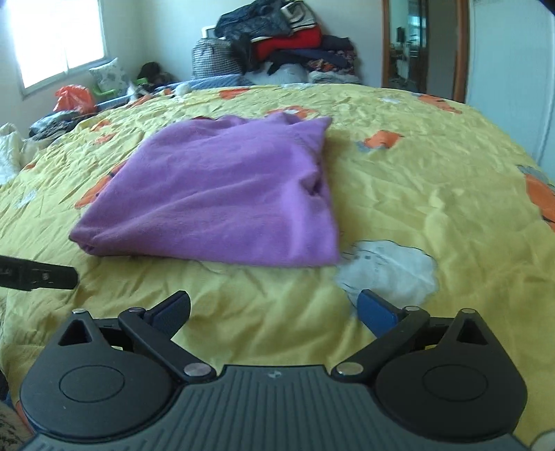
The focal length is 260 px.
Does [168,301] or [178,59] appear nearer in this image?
[168,301]

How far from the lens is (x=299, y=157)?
24.1cm

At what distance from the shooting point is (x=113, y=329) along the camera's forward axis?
7.5 cm

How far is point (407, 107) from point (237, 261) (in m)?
0.53

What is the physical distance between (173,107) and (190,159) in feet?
1.66

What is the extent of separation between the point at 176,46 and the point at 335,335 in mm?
3204

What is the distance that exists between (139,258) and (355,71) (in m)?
2.44

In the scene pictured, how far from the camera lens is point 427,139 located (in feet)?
1.07

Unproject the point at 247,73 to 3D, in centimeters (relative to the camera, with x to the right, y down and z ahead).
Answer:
(-22.8, -131.2, 184.1)

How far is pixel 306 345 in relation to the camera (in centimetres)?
13.2

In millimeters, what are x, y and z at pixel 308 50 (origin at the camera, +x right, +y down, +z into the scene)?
(258, -1416, 1645)

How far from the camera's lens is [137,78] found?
2.28m

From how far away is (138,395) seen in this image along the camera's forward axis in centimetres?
4.3

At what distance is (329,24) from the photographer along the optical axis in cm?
171.9

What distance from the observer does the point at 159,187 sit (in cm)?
24.2

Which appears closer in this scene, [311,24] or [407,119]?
[407,119]

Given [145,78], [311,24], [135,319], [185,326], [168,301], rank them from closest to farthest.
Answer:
[135,319], [168,301], [185,326], [311,24], [145,78]

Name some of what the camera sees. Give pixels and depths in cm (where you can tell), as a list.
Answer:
- doorway (423, 45): 258.1 cm
- window (59, 35)
- orange bag (75, 99): 111.4 cm
